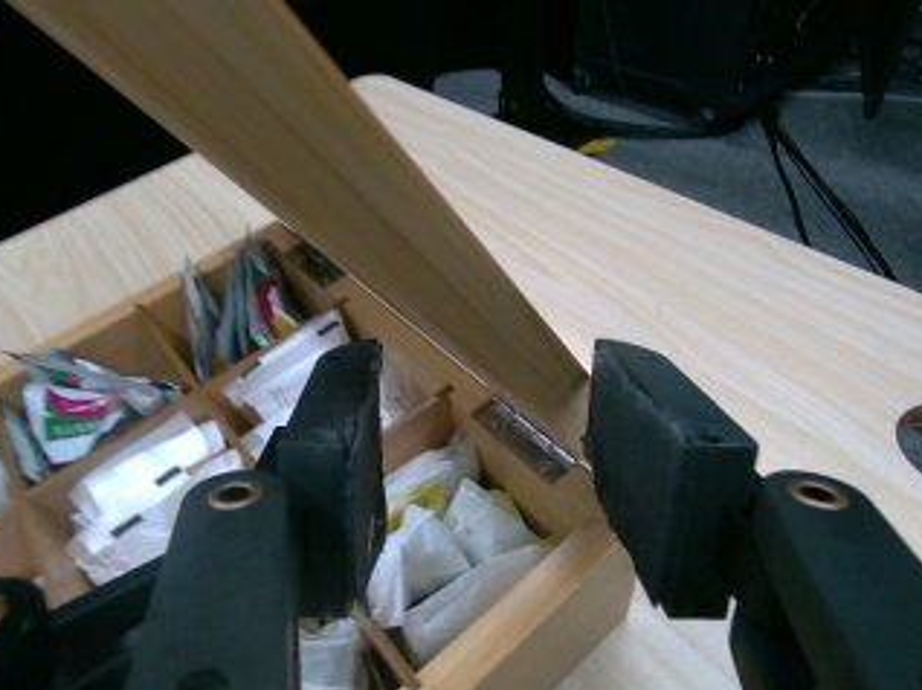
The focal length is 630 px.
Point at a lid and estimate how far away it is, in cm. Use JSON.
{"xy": [221, 65], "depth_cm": 4.9}
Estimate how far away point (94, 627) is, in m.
0.064
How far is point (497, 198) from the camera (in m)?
0.442
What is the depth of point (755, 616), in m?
0.066
